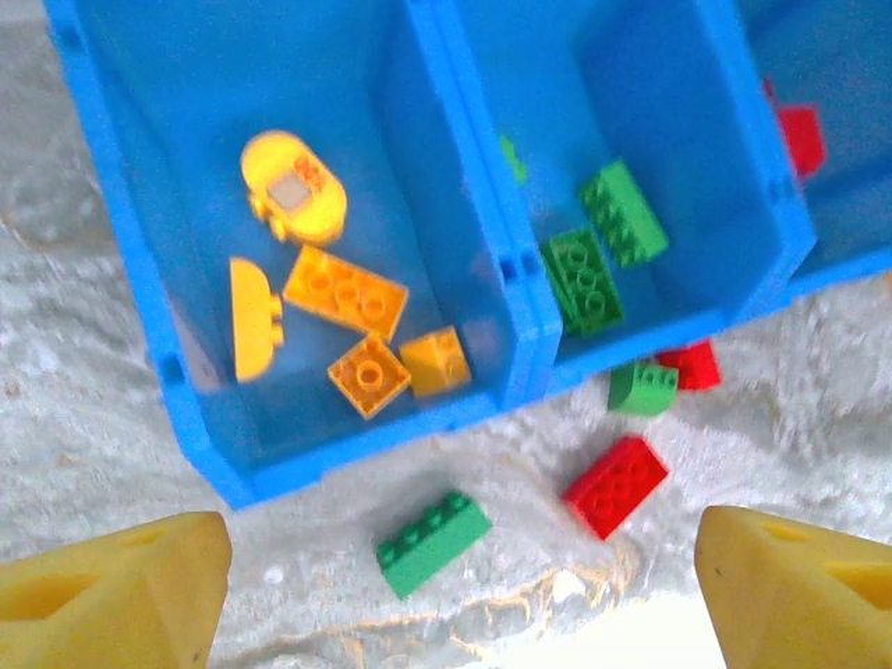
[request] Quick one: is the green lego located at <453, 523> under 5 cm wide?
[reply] yep
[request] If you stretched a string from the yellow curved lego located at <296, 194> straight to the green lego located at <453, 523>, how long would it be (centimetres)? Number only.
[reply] 20.0
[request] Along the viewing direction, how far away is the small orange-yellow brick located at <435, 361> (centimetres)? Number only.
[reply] 31.0
